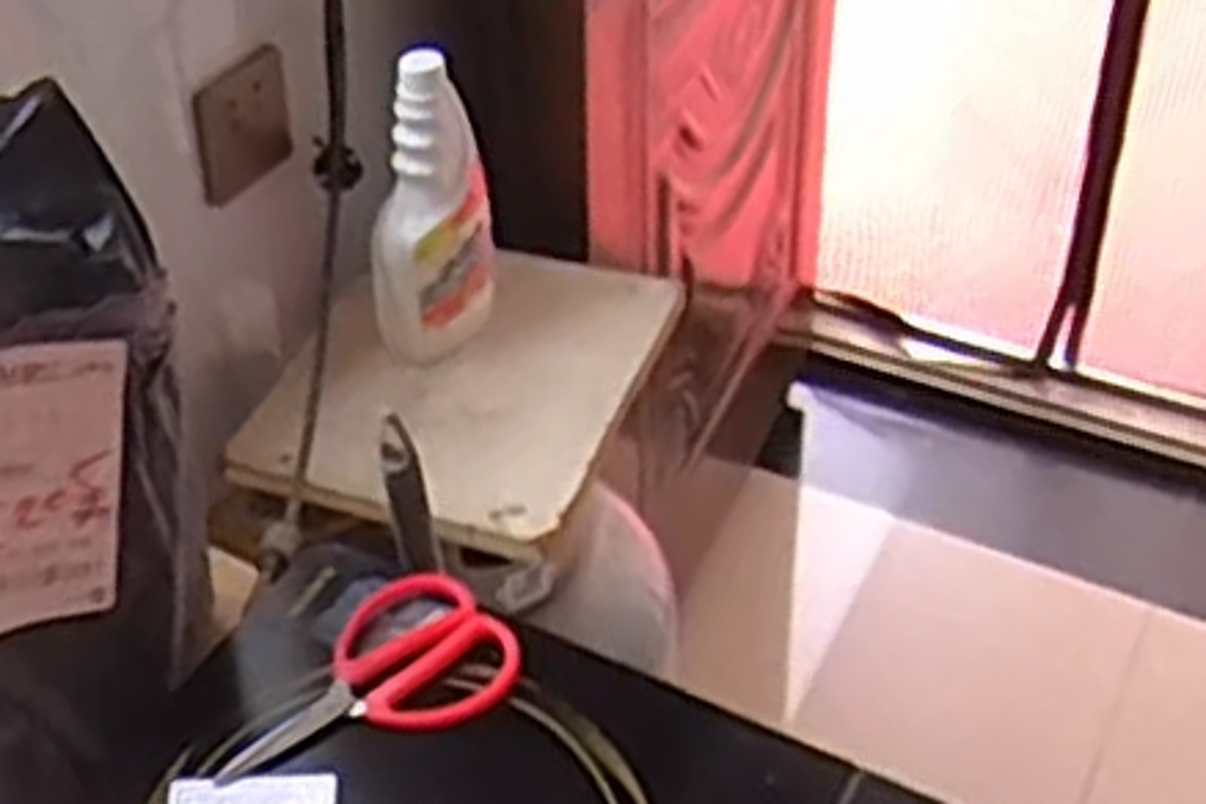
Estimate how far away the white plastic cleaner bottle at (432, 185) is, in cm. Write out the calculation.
Edge pixels: (432, 46), (432, 361)
Actual span across the line of sight ≈ 20.8 cm
Span in the image = 361 − 46 = 315 px
Focal length ≈ 1630 px
Distance from the camera = focal length × actual span / span in the image = 1630 × 20.8 / 315 = 107.6 cm
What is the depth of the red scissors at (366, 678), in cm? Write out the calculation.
Edge pixels: (221, 767), (511, 695)
Actual span across the line of sight ≈ 13.2 cm
Span in the image = √((511 − 221)² + (767 − 695)²) = 299 px
Distance from the camera = focal length × actual span / span in the image = 1630 × 13.2 / 299 = 72.0 cm
